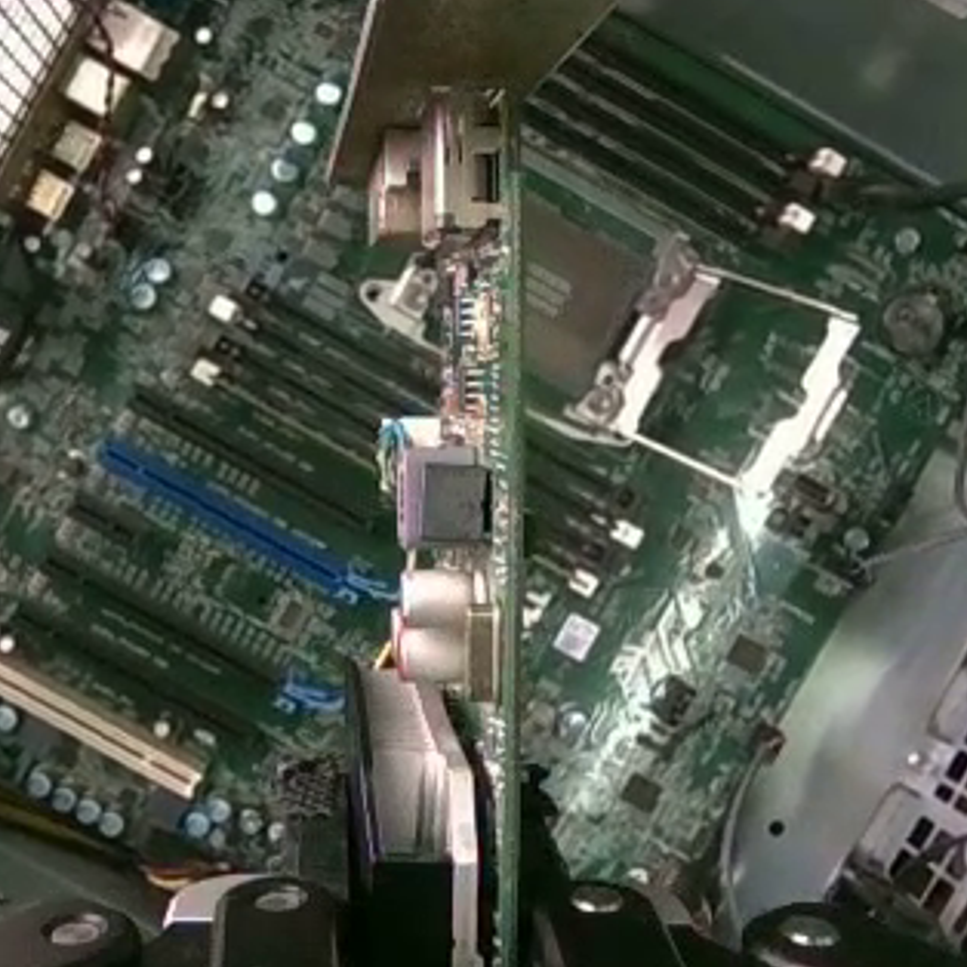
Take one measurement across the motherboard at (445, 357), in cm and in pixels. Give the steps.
Actual span ≈ 31.5 cm
Opposite edges: (168, 883), (622, 23)
Span in pixels = √((622 - 168)² + (883 - 23)²) = 972 px
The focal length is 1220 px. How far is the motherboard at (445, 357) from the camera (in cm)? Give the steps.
Depth = focal length × actual span / span in pixels = 1220 × 31.5 / 972 = 39.5 cm
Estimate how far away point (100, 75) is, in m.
0.366
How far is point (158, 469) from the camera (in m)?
0.399
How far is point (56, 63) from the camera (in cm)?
35.8
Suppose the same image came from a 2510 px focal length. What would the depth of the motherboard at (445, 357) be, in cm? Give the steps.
Depth = focal length × actual span / span in pixels = 2510 × 31.5 / 972 = 81.3 cm
